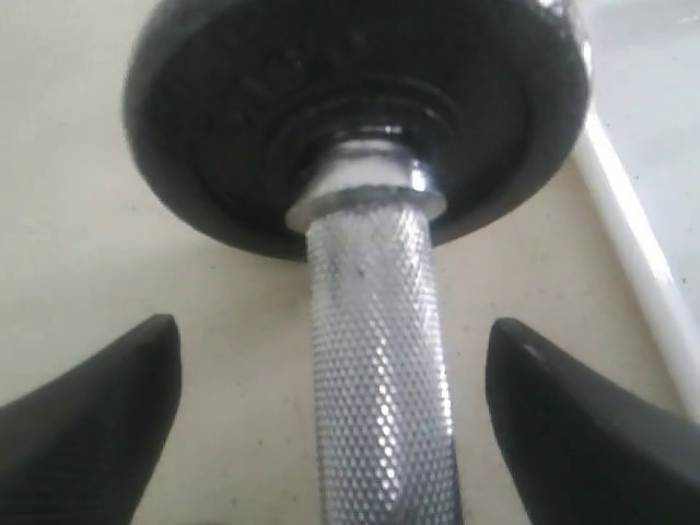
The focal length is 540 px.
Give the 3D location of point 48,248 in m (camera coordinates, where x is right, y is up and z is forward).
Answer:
(-0.078, -0.003, 0.142)

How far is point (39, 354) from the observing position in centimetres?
13.4

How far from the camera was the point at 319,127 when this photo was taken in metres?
0.091

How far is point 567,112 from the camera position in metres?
0.093

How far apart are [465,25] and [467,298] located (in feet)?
0.285

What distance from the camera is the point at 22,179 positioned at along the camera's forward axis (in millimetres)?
147

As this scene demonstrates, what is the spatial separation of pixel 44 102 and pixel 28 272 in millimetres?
50

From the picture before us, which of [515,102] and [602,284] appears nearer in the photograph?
[515,102]

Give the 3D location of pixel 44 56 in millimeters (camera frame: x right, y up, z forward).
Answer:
(-89, 53, 159)

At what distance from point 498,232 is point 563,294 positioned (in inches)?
0.97

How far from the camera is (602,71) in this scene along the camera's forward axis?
0.580 ft

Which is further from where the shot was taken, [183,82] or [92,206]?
[92,206]

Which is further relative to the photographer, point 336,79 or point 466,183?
point 466,183

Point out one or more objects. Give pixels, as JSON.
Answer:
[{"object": "dumbbell bar", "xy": [377, 361]}]

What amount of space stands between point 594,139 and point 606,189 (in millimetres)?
17

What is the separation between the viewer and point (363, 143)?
9.4cm

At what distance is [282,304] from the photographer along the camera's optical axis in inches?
5.63

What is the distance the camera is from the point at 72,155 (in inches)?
5.93
